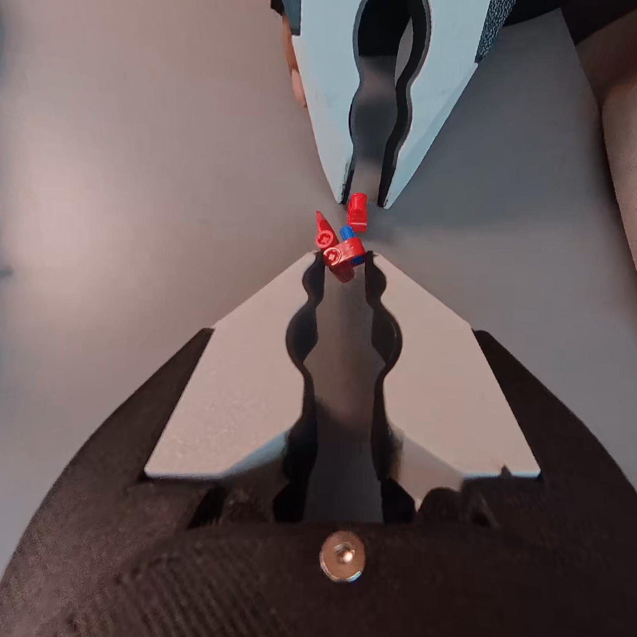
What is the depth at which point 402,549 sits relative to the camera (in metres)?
0.05

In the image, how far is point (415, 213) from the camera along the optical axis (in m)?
0.17

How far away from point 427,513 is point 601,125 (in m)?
0.23

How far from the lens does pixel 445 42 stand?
127 mm

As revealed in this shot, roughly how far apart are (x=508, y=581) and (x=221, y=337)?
7.2cm

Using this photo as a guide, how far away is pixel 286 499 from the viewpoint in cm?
14.0

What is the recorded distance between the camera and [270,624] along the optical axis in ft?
0.15

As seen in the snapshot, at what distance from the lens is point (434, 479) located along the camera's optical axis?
67 millimetres

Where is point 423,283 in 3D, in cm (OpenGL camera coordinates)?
(4.7, 1.6, -16.3)

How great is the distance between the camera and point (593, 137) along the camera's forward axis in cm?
18.6

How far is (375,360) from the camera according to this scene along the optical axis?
15.4 centimetres

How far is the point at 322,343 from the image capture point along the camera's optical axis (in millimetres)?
156

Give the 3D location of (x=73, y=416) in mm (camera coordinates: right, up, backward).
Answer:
(-87, -34, -148)

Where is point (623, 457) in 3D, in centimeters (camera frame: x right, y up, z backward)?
(11.7, -5.3, -14.3)

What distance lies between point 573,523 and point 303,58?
14.8cm
